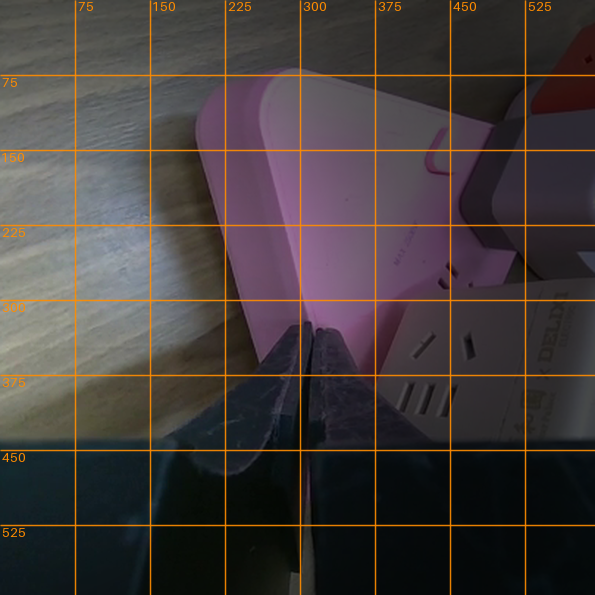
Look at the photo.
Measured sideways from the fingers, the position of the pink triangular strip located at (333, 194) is 0.5 centimetres right.
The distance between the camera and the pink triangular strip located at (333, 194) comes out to 15.1 centimetres.
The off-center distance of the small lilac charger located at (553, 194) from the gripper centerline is 6.7 centimetres right.
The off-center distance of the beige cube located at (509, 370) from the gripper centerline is 4.2 centimetres right.
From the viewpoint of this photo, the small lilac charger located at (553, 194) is 16.0 centimetres away.
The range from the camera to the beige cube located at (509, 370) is 12.0 centimetres.
